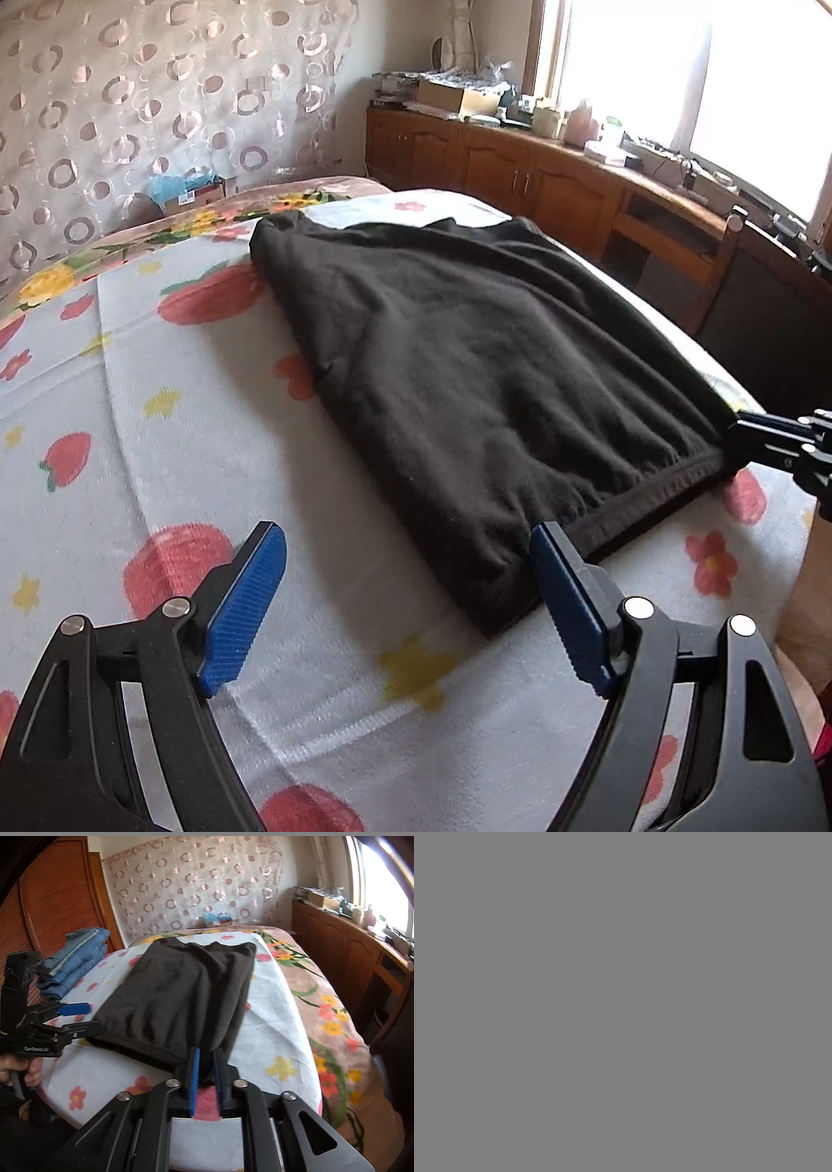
Input: camera to the small box at (217, 920) distance pls
Reply in plain English.
Output: The depth is 69.7 in.
Input: How far does the camera sit from the spot at pixel (172, 1018)? Reply in plain English.
Output: Roughly 6.7 in.
Input: Going by depth from the camera, is the spot at pixel (106, 985) the nearer one relative to the spot at pixel (260, 916)? True or false?
Output: true
